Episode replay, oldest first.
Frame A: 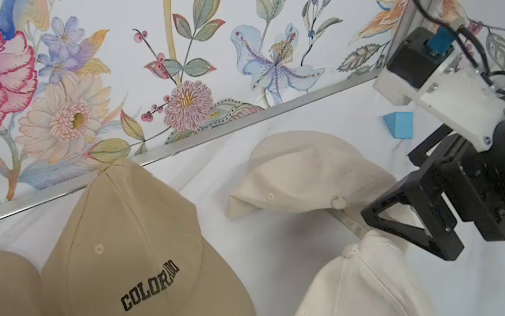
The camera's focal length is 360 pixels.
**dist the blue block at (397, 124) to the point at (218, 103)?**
approx. 0.282 meters

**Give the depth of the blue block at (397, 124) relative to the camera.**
approx. 0.629 meters

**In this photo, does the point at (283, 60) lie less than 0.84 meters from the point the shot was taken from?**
yes

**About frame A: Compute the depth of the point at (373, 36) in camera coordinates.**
approx. 0.769 meters

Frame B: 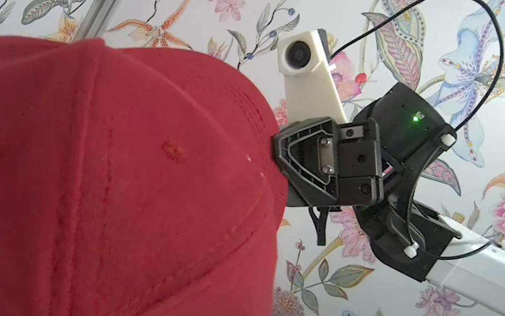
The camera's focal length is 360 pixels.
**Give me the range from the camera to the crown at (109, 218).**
approx. 0.071 meters

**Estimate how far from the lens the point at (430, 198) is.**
approx. 0.741 meters

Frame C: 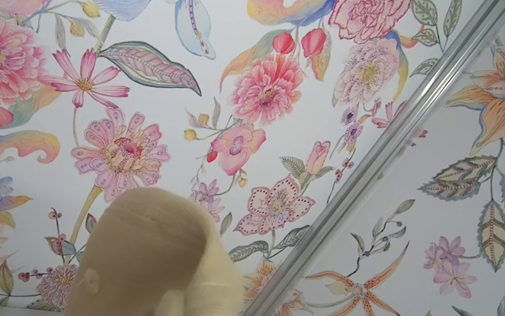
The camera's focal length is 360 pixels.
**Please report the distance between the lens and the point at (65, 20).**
approx. 0.400 meters

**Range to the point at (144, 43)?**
approx. 0.469 meters

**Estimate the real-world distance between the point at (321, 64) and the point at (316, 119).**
approx. 0.100 meters

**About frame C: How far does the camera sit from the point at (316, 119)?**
approx. 0.707 meters

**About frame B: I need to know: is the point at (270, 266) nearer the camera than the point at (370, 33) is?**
yes

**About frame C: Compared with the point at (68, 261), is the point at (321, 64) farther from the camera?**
yes

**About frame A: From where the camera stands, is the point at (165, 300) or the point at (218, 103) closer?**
the point at (165, 300)

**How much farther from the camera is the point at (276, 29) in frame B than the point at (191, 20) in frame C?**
0.242 meters

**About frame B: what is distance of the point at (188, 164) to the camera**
approx. 0.088 meters

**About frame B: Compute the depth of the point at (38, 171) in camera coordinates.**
approx. 0.068 meters

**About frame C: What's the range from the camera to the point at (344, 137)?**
approx. 0.768 meters

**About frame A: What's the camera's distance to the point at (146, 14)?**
approx. 0.452 meters

